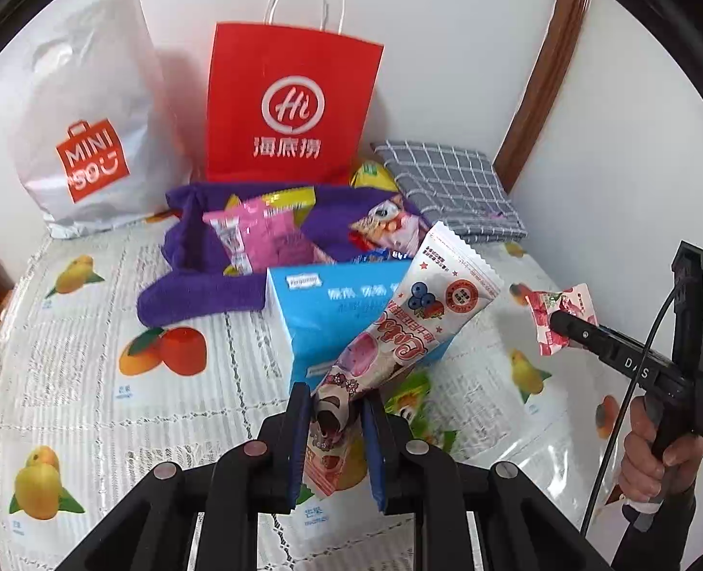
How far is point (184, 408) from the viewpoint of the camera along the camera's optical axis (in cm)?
18.2

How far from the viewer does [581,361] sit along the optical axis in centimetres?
34.0

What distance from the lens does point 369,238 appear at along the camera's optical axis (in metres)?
0.35

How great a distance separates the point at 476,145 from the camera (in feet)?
2.06

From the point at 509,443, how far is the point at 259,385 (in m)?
0.23

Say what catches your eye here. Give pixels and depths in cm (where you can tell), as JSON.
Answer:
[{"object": "white Miniso bag", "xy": [88, 121]}, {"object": "long berry snack packet", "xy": [416, 319], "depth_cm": 10.9}, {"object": "blue tissue pack", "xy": [334, 309], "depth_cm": 21.4}, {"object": "purple towel", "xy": [204, 295], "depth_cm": 23.8}, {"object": "green snack bag", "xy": [412, 406], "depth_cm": 16.8}, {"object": "red paper bag", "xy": [291, 106], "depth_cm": 34.0}]

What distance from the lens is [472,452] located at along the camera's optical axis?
208 millimetres

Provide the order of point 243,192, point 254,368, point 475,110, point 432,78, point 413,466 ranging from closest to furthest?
1. point 413,466
2. point 254,368
3. point 243,192
4. point 432,78
5. point 475,110

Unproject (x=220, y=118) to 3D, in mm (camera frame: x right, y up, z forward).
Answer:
(-163, 222, 316)

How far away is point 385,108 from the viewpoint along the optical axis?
0.49 m

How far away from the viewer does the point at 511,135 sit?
2.030 ft

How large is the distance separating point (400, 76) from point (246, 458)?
0.60 metres

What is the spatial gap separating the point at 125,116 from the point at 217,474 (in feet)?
1.21

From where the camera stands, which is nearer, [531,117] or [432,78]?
[432,78]

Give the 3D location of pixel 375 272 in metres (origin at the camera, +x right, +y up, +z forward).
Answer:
(0.021, 0.011, 0.258)

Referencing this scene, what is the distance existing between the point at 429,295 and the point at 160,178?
1.226 feet

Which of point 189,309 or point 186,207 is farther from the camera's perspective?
point 186,207

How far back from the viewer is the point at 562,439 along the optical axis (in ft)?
0.77
